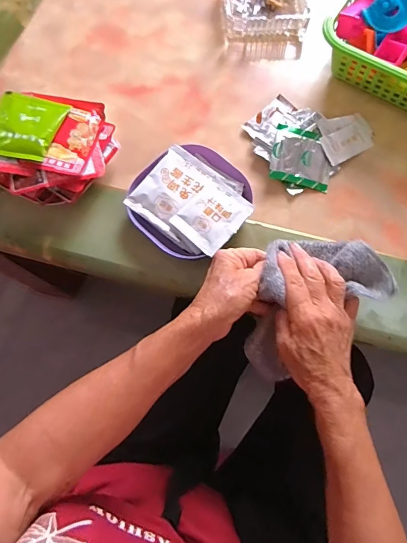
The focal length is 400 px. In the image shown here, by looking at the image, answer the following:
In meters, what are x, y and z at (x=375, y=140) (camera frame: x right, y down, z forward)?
(0.228, -0.174, 0.491)

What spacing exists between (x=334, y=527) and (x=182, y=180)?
0.37 m

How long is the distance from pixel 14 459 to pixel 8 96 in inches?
15.04

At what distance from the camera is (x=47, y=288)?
2.975 feet

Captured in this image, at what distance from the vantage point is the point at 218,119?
1.671 feet

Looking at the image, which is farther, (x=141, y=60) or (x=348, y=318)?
(x=141, y=60)

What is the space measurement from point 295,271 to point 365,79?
28.5 centimetres

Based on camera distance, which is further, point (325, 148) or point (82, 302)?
point (82, 302)

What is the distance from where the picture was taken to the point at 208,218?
1.452 ft

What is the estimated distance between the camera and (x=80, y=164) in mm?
449

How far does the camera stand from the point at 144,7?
0.56 meters

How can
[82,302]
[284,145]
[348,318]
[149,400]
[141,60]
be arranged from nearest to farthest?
[149,400]
[348,318]
[284,145]
[141,60]
[82,302]

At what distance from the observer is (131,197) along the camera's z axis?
45.4 cm

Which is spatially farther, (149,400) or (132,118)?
(132,118)

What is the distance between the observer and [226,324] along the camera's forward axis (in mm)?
378

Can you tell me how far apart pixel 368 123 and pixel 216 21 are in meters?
0.27

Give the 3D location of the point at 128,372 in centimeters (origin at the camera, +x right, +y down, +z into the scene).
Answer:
(-6.2, 8.4, 35.4)

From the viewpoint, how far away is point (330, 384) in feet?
1.21

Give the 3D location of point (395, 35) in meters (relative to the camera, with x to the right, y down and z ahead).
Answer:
(0.234, -0.289, 0.438)

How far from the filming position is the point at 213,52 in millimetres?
535

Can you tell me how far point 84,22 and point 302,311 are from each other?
20.56 inches

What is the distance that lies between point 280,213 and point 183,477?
1.126 feet

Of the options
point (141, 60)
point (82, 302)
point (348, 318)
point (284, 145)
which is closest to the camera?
point (348, 318)
